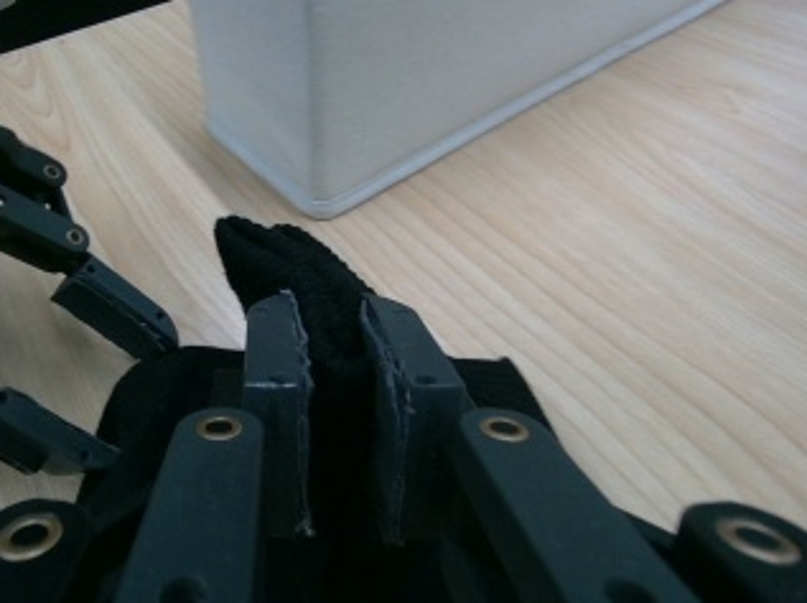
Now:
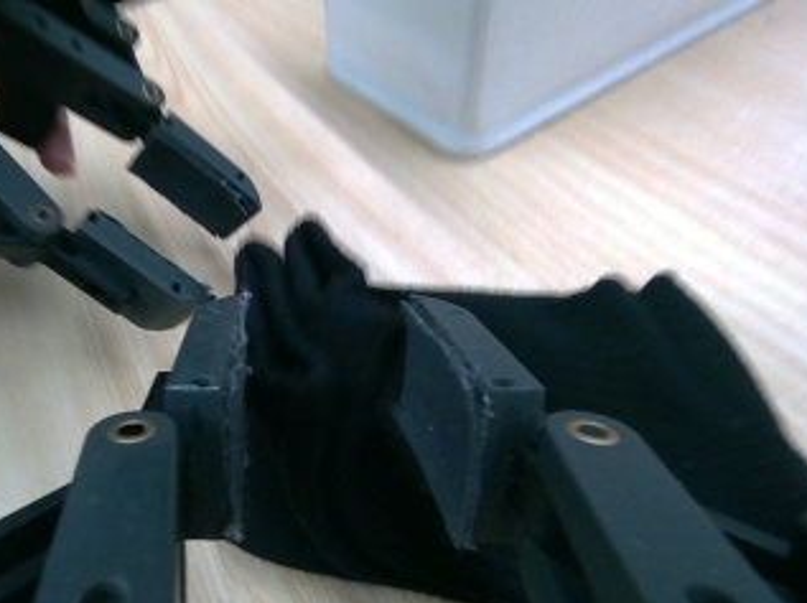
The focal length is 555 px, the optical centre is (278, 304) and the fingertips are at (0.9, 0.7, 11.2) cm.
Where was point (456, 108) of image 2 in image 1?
[306, 177]
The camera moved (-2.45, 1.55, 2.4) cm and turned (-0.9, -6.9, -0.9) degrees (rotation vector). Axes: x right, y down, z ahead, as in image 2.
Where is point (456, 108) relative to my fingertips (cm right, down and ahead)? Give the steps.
Same point in image 1: (306, 177)
Lens distortion: small
Corrected for the turn = (306, 177) rotated by (0.9, 6.9, 0.9) degrees = (376, 167)
Disparity in x = 376 − 456 = -80 px
Pixels from centre = 376 − 278 = 98 px
Depth = (focal length × move right − pixels from centre × move ahead) ÷ disparity = (555 × (-2.45) − 98 × 2.4) ÷ (-80) = (-1359.75 − 235.2) ÷ (-80) = -1594.95 ÷ (-80) = 19.9 cm
Right of the camera = (x − centre x) × depth ÷ focal length = (456 − 278) × 19.9 ÷ 555 = 6.4 cm
Down from the camera = (y − centre y) × depth ÷ focal length = (108 − 304) × 19.9 ÷ 555 = -7.0 cm
Offset = (right, down, depth) − fingertips = (6.4, -7.0, 19.9) − (0.9, 0.7, 11.2) = (5.5, -7.7, 8.7) cm
Between the fingers? no
